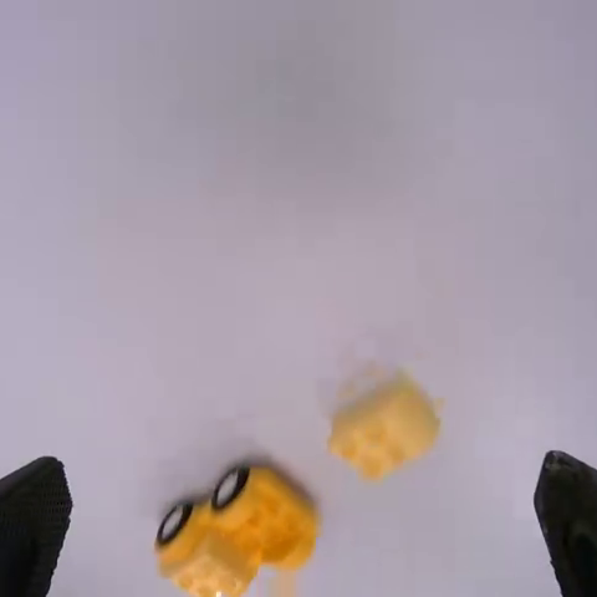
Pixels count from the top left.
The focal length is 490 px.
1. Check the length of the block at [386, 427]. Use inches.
2.1 inches
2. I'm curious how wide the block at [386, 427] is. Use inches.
1.5 inches
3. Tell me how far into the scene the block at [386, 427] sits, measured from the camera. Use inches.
9.3 inches
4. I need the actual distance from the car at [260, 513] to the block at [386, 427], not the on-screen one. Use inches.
3.5 inches
